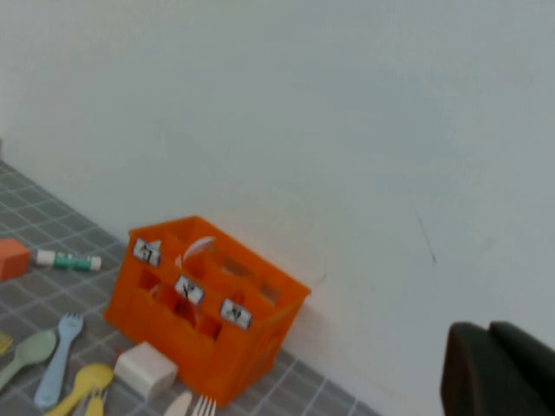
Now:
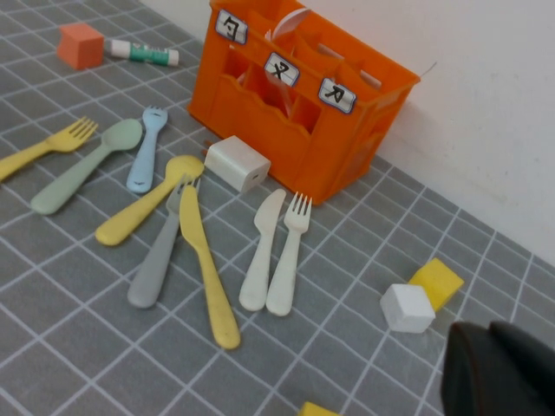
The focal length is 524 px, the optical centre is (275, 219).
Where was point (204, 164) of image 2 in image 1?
[113, 372]
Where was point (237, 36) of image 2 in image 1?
[151, 260]
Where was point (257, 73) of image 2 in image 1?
[168, 289]
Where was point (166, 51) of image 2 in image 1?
[89, 259]
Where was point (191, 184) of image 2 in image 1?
[98, 394]
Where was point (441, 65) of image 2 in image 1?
[330, 275]
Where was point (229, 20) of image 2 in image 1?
[144, 247]
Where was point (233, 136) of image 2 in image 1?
[144, 342]
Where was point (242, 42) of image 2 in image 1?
[155, 265]
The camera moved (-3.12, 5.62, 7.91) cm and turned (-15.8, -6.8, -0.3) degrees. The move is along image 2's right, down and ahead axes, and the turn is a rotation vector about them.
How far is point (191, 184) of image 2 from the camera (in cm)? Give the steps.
In image 1: (98, 394)
Lens distortion: small
Corrected for the turn = (98, 394) rotated by (15.8, 6.8, 0.3) degrees = (172, 240)
Shift in y = 240 - 184 = 56 px
Pixels from centre = 240 - 219 = 21 px
Depth = (focal length * move down - pixels from centre * move ahead) / shift = (524 * 5.62 - 21 * 7.91) / 56 = (2944.88 - 166.11) / 56 = 2778.77 / 56 = 49.6 cm
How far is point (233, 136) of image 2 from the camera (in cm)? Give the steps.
In image 1: (144, 342)
Lens distortion: small
Corrected for the turn = (144, 342) rotated by (15.8, 6.8, 0.3) degrees = (211, 194)
Shift in y = 194 - 136 = 58 px
Pixels from centre = 194 - 219 = -25 px
Depth = (focal length * move down - pixels from centre * move ahead) / shift = (524 * 5.62 - (-25) * 7.91) / 58 = (2944.88 - (-197.75)) / 58 = 3142.63 / 58 = 54.2 cm
